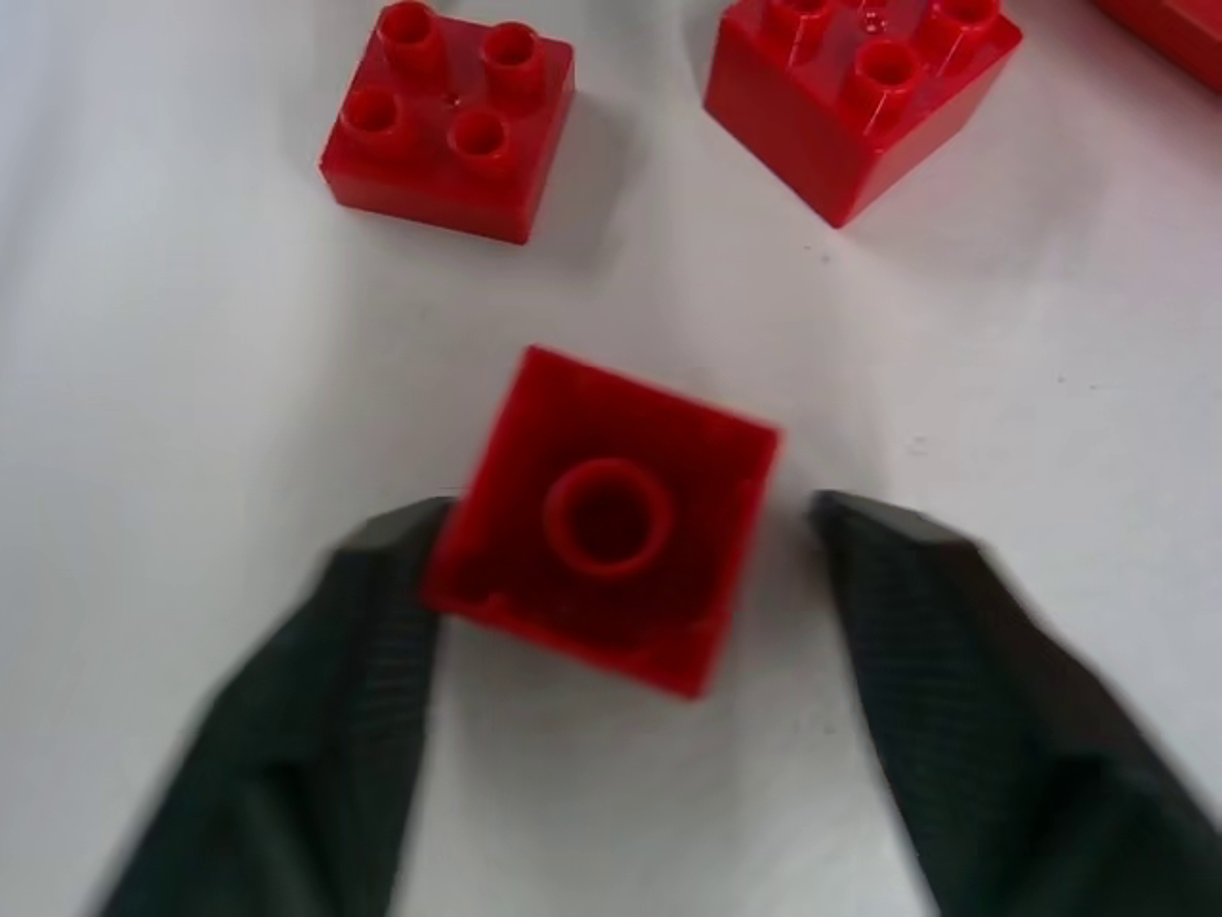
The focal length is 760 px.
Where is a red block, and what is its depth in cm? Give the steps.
Location: (638, 472)
Edges: (476, 474), (740, 566)
Size in pixels = √((740 - 476)² + (566 - 474)²) = 280 px
True size ≈ 3.3 cm
Depth = focal length · true size / size in pixels = 760 · 3.3 / 280 = 9.0 cm
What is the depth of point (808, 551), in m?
0.105
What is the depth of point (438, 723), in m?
0.097
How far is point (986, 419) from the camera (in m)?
0.113
